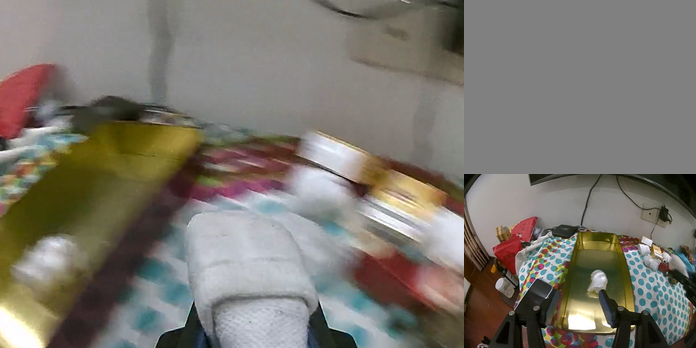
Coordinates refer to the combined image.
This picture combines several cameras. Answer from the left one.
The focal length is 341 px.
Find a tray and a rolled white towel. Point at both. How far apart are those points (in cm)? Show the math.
Tray: at (126, 164), depth: about 46.3 cm
Rolled white towel: at (252, 280), depth: about 10.8 cm
Gap in the image plane: about 20.5 cm
Depth gap = 46.3 - 10.8 = 35.5 cm
Total distance = sqrt(gap in the image plane^2 + depth gap^2) = sqrt(20.5^2 + 35.5^2) = 41.0 cm
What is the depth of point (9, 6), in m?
0.532
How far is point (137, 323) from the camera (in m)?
0.274
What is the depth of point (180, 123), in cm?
56.0
